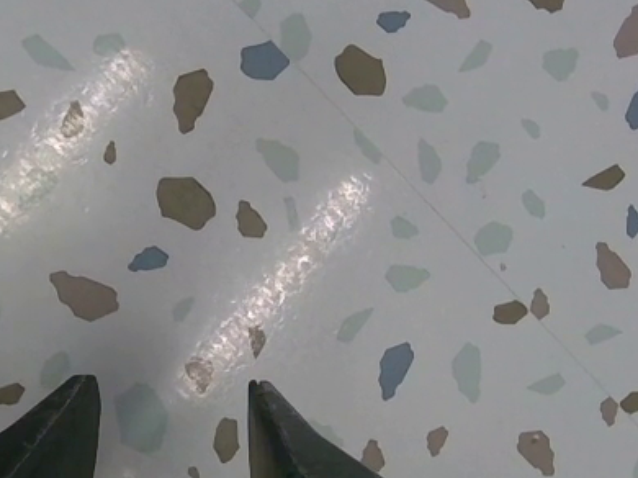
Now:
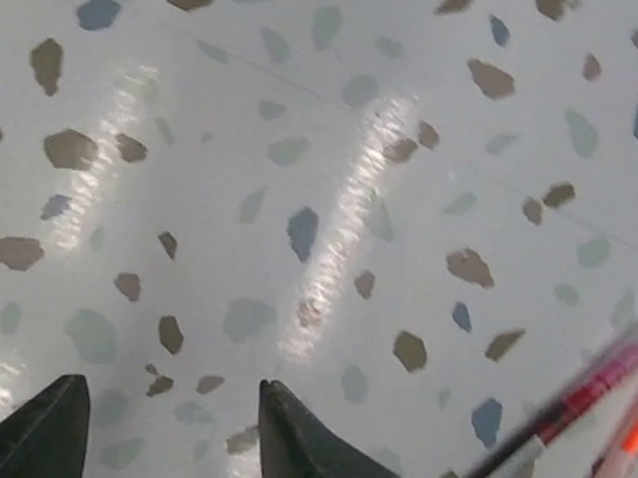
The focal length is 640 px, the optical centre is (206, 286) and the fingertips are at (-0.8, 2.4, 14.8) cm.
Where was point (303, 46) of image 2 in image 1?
[455, 173]
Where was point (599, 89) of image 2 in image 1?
out of view
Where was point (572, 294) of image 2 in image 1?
out of view
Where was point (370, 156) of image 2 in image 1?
[482, 309]
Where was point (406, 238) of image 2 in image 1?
[489, 403]
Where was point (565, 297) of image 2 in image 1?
out of view
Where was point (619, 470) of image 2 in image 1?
out of view
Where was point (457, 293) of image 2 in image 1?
[517, 474]
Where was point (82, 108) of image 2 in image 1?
[212, 159]
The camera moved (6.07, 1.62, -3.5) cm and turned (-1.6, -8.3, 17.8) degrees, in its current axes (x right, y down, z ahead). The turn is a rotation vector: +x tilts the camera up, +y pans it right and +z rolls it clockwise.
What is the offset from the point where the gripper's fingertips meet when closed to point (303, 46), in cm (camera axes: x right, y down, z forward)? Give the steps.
In image 1: (455, 173)
Lens distortion: small
Corrected for the turn = (455, 173) rotated by (1.6, 8.3, -17.8) degrees = (515, 56)
Shift in x = 515 - 303 = 212 px
Pixels from centre = 515 - 206 = 309 px
Depth = (focal length × move right - pixels from centre × move ahead) / shift = (640 × 6.07 - 309 × (-3.5)) / 212 = (3884.8 - (-1081.5)) / 212 = 4966.3 / 212 = 23.4 cm
Right of the camera = (x - centre x) × depth / focal length = (303 - 206) × 23.4 / 640 = 3.5 cm
Down from the camera = (y - centre y) × depth / focal length = (46 - 286) × 23.4 / 640 = -8.8 cm
From the fingertips = (right, down, depth) - fingertips = (3.5, -8.8, 23.4) - (-0.8, 2.4, 14.8) = (4.3, -11.2, 8.6) cm
Between the fingers? no
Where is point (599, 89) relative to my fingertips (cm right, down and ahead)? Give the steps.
In image 1: out of view, so can't triangulate
Depth ≈ 24.7 cm
Right of the camera ≈ 15.4 cm
Down from the camera ≈ -7.7 cm
From the fingertips = (right, down, depth) - fingertips = (15.4, -7.7, 24.7) - (-0.8, 2.4, 14.8) = (16.2, -10.1, 9.9) cm
Between the fingers? no
